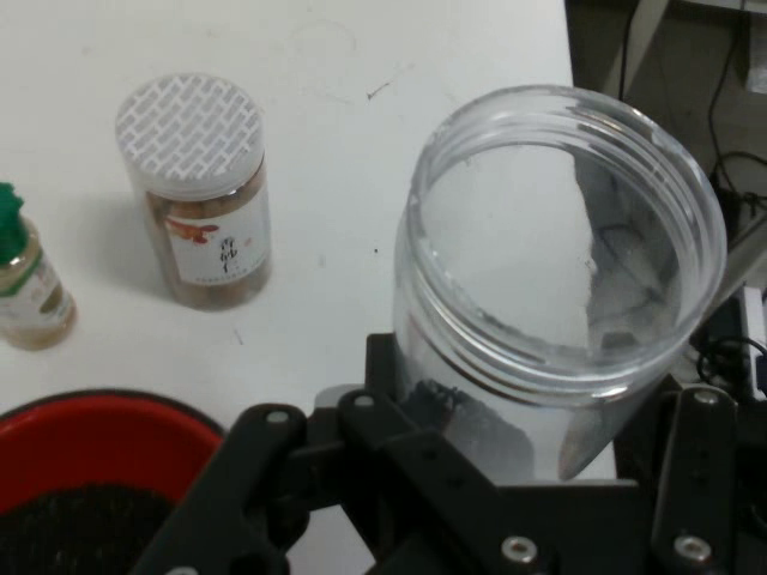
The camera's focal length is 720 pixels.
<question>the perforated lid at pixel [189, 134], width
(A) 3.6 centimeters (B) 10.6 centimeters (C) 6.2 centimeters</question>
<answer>(C)</answer>
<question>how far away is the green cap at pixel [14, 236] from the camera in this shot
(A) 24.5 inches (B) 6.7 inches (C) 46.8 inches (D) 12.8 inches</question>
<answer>(D)</answer>
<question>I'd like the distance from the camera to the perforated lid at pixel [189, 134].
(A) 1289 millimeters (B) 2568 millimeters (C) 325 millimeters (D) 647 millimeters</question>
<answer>(C)</answer>
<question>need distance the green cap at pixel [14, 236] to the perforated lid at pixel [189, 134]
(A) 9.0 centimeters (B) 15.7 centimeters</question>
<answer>(A)</answer>
